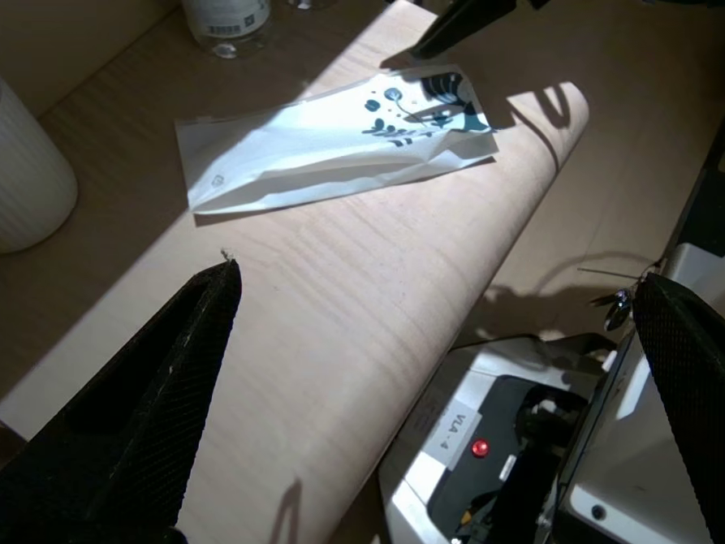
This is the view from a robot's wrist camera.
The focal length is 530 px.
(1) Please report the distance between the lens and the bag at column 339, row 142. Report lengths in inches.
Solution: 16.6 in
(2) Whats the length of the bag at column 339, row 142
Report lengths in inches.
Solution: 9.6 in
